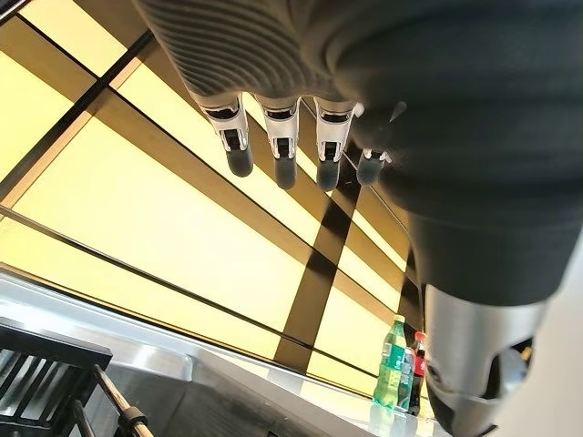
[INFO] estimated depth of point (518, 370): 6.7 centimetres
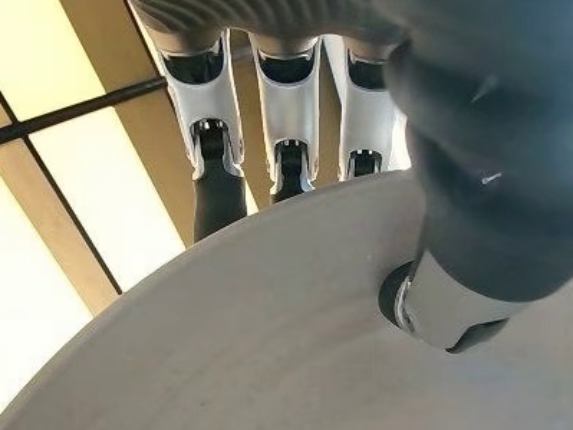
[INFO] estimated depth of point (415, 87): 4.1 centimetres
